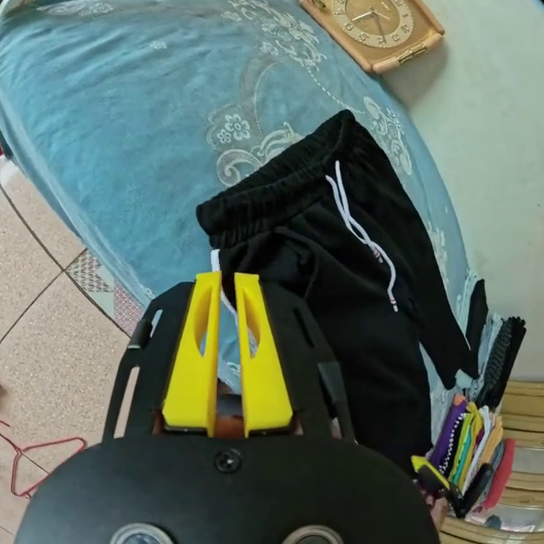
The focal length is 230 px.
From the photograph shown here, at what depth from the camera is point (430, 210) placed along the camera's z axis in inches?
29.11

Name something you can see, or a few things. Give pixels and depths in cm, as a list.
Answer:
- blue patterned bedspread [133,103]: 21.5 cm

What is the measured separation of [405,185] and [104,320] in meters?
1.061

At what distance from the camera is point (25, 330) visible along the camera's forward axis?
483 mm

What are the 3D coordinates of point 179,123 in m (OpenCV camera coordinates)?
(-0.109, -0.192, 0.250)

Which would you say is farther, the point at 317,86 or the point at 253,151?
the point at 317,86

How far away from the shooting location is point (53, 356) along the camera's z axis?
529mm

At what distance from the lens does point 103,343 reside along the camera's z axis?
64.1 centimetres

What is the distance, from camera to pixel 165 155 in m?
0.236

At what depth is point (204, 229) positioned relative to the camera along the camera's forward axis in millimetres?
245

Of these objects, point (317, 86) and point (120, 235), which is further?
point (317, 86)

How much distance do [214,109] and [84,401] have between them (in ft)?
3.056

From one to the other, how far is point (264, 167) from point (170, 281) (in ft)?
0.639

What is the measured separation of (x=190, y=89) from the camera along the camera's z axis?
264mm

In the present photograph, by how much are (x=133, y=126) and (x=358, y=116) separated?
0.554m

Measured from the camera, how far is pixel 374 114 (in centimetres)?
60.0

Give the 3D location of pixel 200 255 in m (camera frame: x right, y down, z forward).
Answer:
(-0.078, -0.019, 0.253)

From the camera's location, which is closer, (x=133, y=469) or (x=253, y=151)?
(x=133, y=469)
